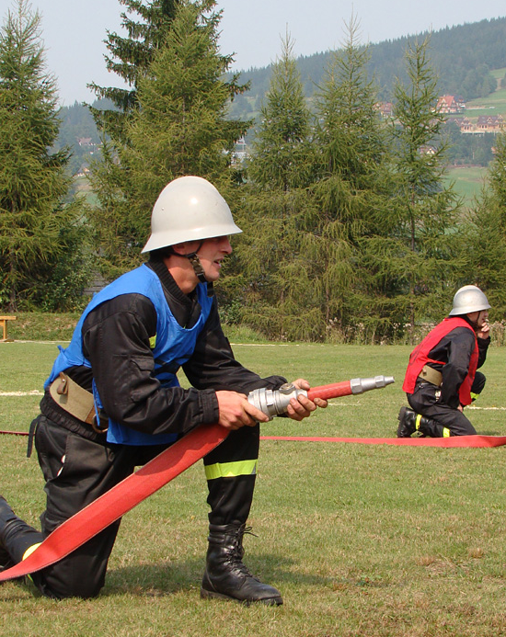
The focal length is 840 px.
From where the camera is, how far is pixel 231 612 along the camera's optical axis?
3886mm

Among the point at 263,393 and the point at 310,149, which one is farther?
the point at 310,149

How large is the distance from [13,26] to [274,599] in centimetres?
3330

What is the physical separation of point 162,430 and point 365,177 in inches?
1155

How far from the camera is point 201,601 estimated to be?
4076mm

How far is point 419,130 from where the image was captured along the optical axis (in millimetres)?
30536

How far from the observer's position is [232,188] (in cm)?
3384

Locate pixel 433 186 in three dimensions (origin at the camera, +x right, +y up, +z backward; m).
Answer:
(6.67, 4.89, -30.92)

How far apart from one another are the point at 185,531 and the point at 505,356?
17.9 metres

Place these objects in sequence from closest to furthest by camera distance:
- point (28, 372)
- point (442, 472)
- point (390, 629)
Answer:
point (390, 629) → point (442, 472) → point (28, 372)

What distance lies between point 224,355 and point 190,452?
30.8 inches

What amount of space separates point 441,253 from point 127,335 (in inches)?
1120

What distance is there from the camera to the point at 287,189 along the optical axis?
33.6m

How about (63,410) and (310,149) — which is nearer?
(63,410)

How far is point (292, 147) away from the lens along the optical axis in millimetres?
32959

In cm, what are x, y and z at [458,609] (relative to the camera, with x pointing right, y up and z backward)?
(94, -134, -383)

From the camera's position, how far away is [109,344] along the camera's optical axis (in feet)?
12.9

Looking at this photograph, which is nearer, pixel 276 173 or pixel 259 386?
pixel 259 386

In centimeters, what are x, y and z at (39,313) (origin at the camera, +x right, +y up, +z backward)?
(-811, 17, -3162)

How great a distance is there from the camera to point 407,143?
1218 inches

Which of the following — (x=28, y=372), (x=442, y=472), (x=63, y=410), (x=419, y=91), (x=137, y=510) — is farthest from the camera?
(x=419, y=91)

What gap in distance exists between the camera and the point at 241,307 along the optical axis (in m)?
33.8

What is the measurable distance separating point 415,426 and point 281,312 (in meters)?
23.4
